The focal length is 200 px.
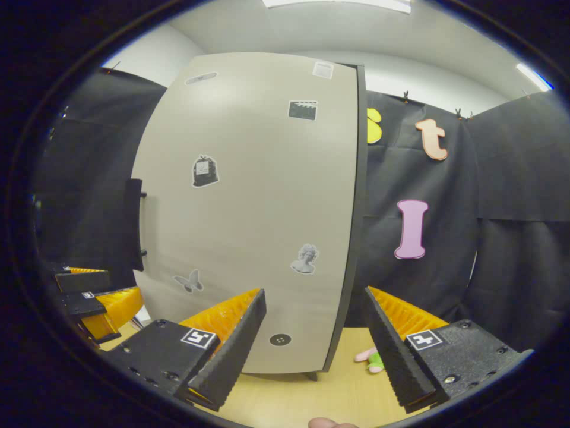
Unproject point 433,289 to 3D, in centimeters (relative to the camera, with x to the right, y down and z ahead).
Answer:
(64.1, 38.2, 58.6)

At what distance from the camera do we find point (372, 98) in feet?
2.43

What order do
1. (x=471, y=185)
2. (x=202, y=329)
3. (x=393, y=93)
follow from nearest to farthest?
1. (x=202, y=329)
2. (x=471, y=185)
3. (x=393, y=93)

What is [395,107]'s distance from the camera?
28.08 inches

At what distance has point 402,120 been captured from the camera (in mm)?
704

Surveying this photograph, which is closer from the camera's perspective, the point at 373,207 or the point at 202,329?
the point at 202,329

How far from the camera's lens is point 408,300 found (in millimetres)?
613

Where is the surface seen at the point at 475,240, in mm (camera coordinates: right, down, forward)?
(866, 135, 533)

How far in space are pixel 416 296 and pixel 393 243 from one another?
31.5 cm

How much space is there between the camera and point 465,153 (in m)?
0.58

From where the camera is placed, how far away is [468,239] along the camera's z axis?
0.55 meters

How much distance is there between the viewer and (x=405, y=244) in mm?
640

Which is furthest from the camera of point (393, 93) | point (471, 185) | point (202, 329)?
point (393, 93)

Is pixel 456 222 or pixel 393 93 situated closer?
pixel 456 222

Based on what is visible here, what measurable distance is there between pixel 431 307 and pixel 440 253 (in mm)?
303

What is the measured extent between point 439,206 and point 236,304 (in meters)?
0.86

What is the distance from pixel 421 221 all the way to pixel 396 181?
0.718 ft

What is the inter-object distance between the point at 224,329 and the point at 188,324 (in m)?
0.02

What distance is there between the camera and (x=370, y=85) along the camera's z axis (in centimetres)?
76.3

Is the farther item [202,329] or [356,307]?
[356,307]

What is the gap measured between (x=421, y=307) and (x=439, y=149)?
2.803 ft

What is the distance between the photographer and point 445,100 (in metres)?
0.63

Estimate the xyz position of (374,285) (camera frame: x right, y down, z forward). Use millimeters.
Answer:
(352, 331, 654)
